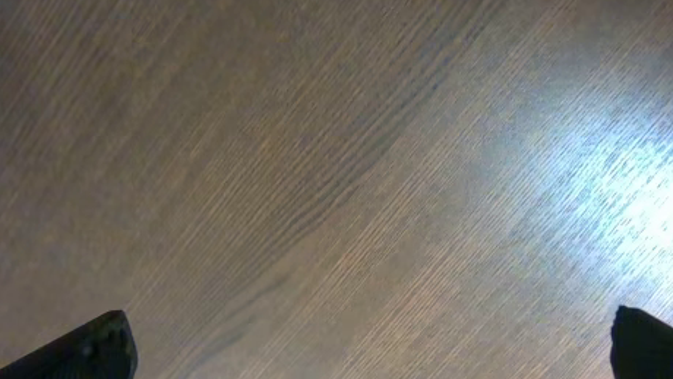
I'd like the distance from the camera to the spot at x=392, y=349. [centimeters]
Its depth is about 33.1 centimeters.
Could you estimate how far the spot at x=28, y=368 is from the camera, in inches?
Approximately 2.9 inches.
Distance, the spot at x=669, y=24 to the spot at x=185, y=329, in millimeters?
It comes to 366 millimeters.
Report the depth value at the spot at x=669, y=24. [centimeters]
It's about 27.2 centimeters away.
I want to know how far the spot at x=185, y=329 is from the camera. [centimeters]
32.9 centimeters, roughly.
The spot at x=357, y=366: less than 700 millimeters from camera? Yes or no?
yes
